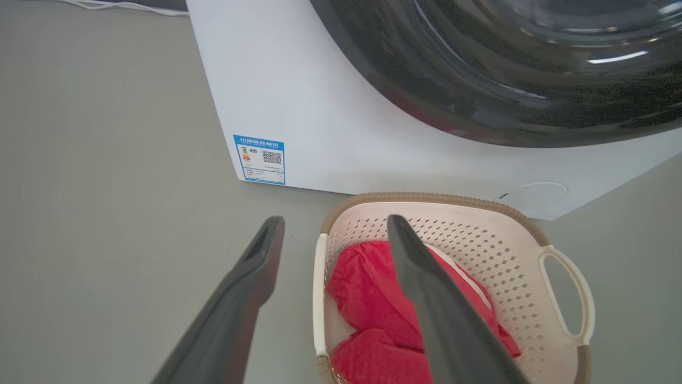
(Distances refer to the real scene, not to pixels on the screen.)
Prompt: dist the spot at (372,314) to the spot at (333,225)? Roughly is fine.
Response: 133 millimeters

Prompt: How far is the spot at (385,293) away from the spot at (350,361)? Roughly is fine.
Response: 89 millimeters

Prompt: camera to the spot at (385,293) distance pls
Roughly is fine.
Response: 343 millimeters

Prompt: depth of the spot at (372,314)
Roughly is fine.
Response: 343 millimeters

Prompt: What is the direct line distance between the spot at (343,222) and the spot at (327,204)? Roughly is fine.
Response: 149 millimeters

